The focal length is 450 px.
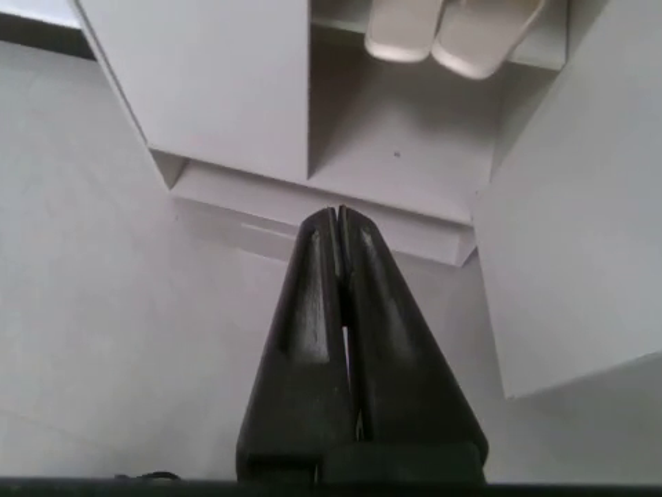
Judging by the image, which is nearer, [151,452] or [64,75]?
[151,452]

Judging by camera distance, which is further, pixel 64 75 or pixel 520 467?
pixel 64 75

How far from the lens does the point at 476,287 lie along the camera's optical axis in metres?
0.763

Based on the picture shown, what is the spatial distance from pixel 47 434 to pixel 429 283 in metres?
0.656

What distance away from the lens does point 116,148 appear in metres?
0.889

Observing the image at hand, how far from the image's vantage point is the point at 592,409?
2.246ft

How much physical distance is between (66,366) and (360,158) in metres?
0.589

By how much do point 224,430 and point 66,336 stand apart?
1.019 ft

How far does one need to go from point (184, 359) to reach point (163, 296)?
12.0 cm

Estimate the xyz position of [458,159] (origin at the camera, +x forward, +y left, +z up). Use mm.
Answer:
(749, -208, 147)

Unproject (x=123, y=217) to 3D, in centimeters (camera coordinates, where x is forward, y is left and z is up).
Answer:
(82.1, 39.4, 5.9)

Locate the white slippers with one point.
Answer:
(446,28)

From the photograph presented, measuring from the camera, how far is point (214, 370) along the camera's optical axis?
0.698 metres

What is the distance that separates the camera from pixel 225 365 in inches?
27.63

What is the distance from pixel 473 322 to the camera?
73.9 cm

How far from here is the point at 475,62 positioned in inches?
19.41

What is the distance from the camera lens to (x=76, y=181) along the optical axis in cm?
85.8
